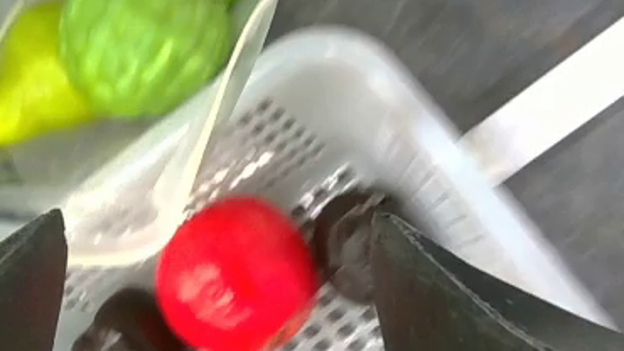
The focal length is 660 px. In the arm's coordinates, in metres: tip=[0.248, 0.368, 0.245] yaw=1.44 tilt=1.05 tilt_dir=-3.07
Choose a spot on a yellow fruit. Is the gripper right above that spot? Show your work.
Yellow fruit: pixel (29, 102)
Spot straight below the gripper: (338, 236)
Error right in the image ~ -0.128 m
Error up in the image ~ 0.061 m
Image right, in the arm's axes = (cos(yaw), sin(yaw)) = (cos(1.44), sin(1.44)) = (0.130, 0.991)
Image up, in the arm's axes = (-sin(yaw), cos(yaw)) = (-0.991, 0.130)
Move = error right * image right + error up * image up = -0.128 * (0.130, 0.991) + 0.061 * (-0.991, 0.130) = (-0.077, -0.119) m
Goal = tip + move = (0.248, 0.368) + (-0.077, -0.119) = (0.171, 0.249) m
Length of the move = sqrt((-0.077)**2 + (-0.119)**2) = 0.142 m
Lined up (within 0.02 m)? 0.142 >= 0.02, so no
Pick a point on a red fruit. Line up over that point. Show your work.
Red fruit: pixel (235, 279)
Spot straight below the gripper: (338, 236)
Error right in the image ~ -0.044 m
Error up in the image ~ -0.019 m
Image right, in the arm's axes = (cos(yaw), sin(yaw)) = (cos(1.44), sin(1.44)) = (0.130, 0.991)
Image up, in the arm's axes = (-sin(yaw), cos(yaw)) = (-0.991, 0.130)
Move = error right * image right + error up * image up = -0.044 * (0.130, 0.991) + (-0.019) * (-0.991, 0.130) = (0.013, -0.046) m
Goal = tip + move = (0.248, 0.368) + (0.013, -0.046) = (0.261, 0.322) m
Length of the move = sqrt(0.013**2 + (-0.046)**2) = 0.048 m
Lined up before the move (within 0.02 m)? 0.048 >= 0.02, so no
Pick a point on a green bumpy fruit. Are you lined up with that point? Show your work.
Green bumpy fruit: pixel (145, 26)
Spot straight below the gripper: (338, 236)
Error right in the image ~ -0.059 m
Error up in the image ~ 0.081 m
Image right, in the arm's axes = (cos(yaw), sin(yaw)) = (cos(1.44), sin(1.44)) = (0.130, 0.991)
Image up, in the arm's axes = (-sin(yaw), cos(yaw)) = (-0.991, 0.130)
Move = error right * image right + error up * image up = -0.059 * (0.130, 0.991) + 0.081 * (-0.991, 0.130) = (-0.088, -0.048) m
Goal = tip + move = (0.248, 0.368) + (-0.088, -0.048) = (0.160, 0.320) m
Length of the move = sqrt((-0.088)**2 + (-0.048)**2) = 0.100 m
Lined up (within 0.02 m)? 0.100 >= 0.02, so no
